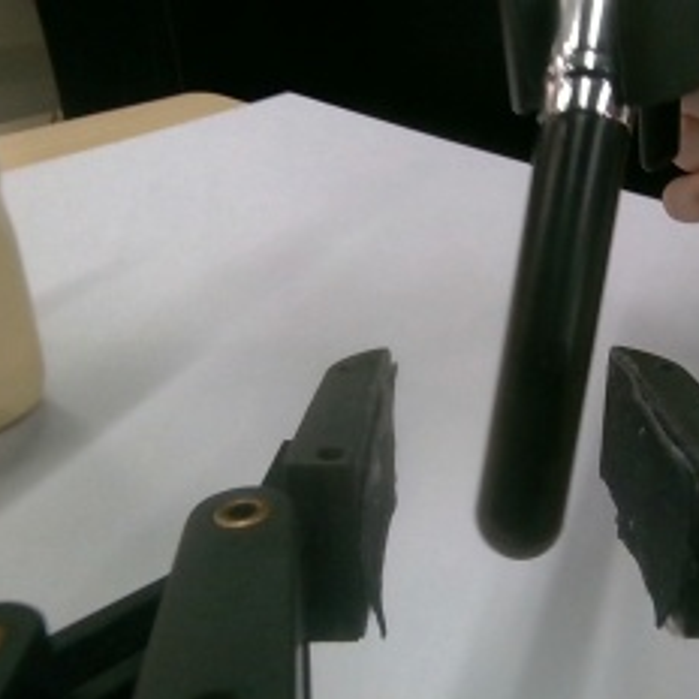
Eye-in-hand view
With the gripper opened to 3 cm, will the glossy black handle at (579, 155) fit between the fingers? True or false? true
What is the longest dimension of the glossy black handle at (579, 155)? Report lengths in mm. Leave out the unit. 76
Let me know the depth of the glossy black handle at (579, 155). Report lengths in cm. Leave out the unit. 11
